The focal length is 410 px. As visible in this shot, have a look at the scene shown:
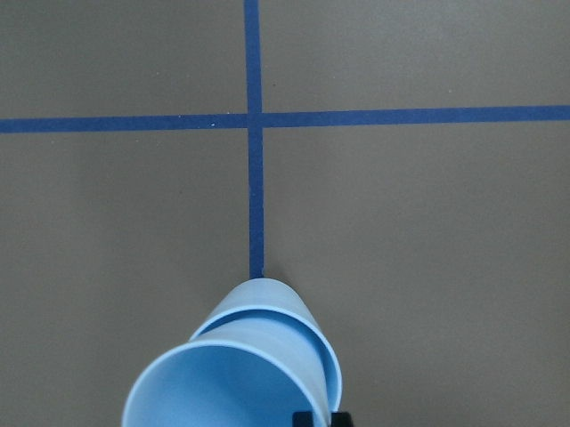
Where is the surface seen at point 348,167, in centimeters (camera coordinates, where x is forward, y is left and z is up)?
(27.6, -4.3, 3.0)

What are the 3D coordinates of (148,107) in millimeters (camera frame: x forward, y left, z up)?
(282, 94, 72)

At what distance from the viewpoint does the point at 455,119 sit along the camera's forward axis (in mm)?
273

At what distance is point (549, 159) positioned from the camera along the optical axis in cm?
27.0

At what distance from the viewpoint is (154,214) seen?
282 mm

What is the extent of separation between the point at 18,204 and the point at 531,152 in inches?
13.83

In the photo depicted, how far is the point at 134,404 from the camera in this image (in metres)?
0.16

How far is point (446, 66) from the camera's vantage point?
0.27 meters

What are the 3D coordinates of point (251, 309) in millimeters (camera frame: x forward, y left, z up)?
(220, 18, -52)

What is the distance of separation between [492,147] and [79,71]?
11.23 inches

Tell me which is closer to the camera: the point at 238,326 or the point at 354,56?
the point at 238,326

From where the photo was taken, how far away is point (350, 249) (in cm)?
27.6

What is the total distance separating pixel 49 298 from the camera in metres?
0.29

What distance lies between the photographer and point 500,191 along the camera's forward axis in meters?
0.27

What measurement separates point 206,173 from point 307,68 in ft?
0.33

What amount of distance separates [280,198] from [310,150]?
0.125 feet

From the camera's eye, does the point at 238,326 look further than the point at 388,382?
No

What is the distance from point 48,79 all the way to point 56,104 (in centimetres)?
1.9

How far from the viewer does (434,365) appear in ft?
0.90

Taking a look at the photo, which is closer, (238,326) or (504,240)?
(238,326)

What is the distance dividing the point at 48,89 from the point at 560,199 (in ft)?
1.17
